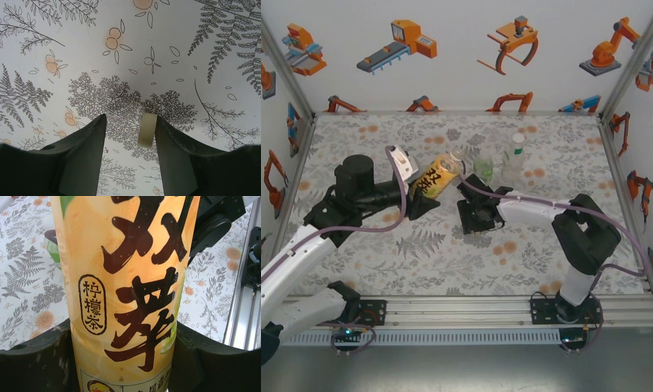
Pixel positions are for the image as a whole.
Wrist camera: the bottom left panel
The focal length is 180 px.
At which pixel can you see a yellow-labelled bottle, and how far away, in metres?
[128,270], 0.060 metres

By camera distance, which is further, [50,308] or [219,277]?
[219,277]

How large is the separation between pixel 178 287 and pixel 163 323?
1.6 centimetres

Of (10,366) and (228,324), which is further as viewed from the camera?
(228,324)

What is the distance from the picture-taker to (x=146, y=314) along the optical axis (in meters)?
0.070

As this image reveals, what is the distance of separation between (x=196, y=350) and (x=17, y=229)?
23.99 inches

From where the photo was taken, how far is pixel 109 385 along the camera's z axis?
0.085 meters

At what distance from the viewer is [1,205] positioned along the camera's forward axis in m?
0.570

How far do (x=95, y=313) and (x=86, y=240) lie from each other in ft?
0.088

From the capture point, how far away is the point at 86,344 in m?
0.079

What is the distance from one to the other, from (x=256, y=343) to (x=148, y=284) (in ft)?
1.463

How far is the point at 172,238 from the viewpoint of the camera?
0.061 m

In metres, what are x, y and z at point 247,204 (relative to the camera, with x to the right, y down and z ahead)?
(0.122, -0.094, 0.194)

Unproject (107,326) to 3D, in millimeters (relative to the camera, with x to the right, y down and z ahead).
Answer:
(-9, 12, 70)

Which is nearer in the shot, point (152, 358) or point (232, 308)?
point (152, 358)

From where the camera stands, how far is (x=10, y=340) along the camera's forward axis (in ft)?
1.284

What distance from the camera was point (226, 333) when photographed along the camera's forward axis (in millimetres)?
414

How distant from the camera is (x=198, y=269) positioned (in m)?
0.478
